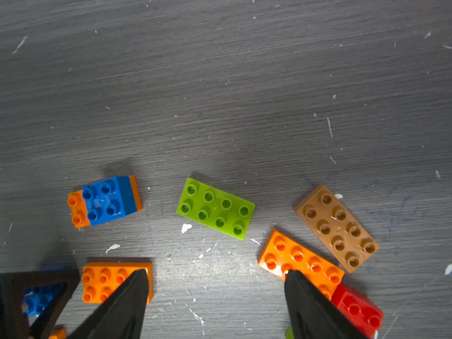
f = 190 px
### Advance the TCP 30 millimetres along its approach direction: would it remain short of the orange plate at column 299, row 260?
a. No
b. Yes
b

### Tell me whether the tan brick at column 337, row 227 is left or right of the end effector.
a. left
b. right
b

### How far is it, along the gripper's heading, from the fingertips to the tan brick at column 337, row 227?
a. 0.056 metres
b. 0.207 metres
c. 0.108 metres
a

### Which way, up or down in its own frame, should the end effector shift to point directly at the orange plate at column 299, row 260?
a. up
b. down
b

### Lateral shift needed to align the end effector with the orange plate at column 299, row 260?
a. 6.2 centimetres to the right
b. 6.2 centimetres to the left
a

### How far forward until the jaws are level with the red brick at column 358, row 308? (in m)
0.023 metres

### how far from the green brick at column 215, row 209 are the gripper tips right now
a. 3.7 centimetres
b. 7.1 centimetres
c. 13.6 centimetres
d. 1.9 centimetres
b

